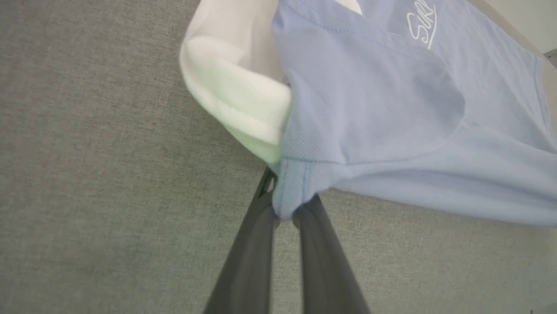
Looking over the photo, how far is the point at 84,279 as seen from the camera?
10.9cm

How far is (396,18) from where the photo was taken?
0.197 metres

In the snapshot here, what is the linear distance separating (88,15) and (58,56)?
0.029 meters

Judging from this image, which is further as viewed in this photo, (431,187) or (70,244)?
(431,187)

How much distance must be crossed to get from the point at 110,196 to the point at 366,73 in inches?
7.54

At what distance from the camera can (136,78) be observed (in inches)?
4.79

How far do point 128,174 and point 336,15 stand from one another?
0.184m

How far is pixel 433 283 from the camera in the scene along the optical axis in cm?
19.2

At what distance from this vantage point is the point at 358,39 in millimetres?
170

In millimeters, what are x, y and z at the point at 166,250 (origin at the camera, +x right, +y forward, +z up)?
(-65, 123, -60)

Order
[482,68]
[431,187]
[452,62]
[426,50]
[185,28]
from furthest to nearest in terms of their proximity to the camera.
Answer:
[482,68], [452,62], [426,50], [431,187], [185,28]

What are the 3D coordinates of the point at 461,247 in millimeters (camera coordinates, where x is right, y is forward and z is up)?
(186, 204, -98)

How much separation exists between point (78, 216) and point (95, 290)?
0.042 metres

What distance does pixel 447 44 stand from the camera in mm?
226

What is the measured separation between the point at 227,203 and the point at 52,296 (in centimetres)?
10.5

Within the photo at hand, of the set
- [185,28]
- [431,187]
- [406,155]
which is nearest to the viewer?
[185,28]

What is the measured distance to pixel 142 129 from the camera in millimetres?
121

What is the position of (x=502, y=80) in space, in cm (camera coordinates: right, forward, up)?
(29.8, 26.4, 9.1)

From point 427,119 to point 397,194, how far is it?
2.74 inches

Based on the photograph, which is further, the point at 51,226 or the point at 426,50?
the point at 426,50

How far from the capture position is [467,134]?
7.56 inches

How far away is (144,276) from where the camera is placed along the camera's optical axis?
11.9 centimetres
